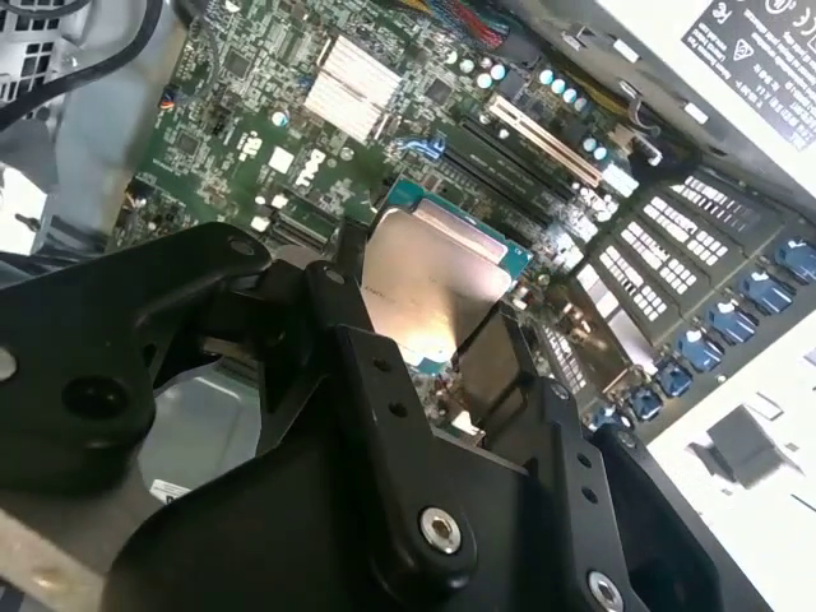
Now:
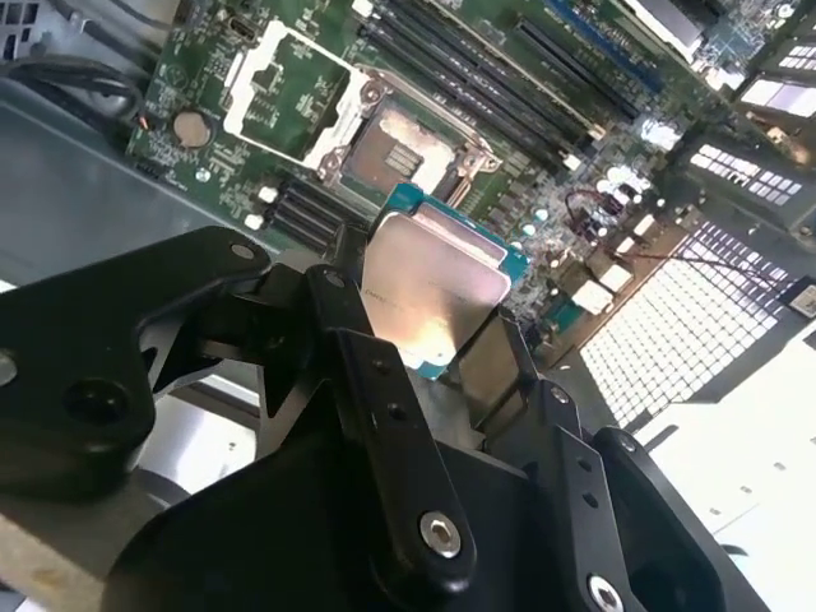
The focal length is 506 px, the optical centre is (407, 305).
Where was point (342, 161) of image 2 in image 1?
hidden
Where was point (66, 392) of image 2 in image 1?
on the gripper
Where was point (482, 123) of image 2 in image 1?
hidden
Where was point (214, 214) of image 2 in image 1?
hidden
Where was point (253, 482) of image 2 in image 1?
on the gripper
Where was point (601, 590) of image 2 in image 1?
on the gripper
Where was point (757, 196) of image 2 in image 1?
[566, 378]
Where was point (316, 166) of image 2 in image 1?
hidden
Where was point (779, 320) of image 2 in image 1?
hidden
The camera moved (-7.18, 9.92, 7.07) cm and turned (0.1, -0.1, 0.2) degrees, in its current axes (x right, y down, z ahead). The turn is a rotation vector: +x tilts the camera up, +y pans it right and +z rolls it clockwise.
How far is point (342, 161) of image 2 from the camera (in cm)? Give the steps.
Same point in image 1: hidden, so can't triangulate
Depth by eye ≈ 30.5 cm
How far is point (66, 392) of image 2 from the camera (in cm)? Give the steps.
Same point in image 1: it moves with the camera, so can't triangulate
Depth by eye ≈ 6.0 cm
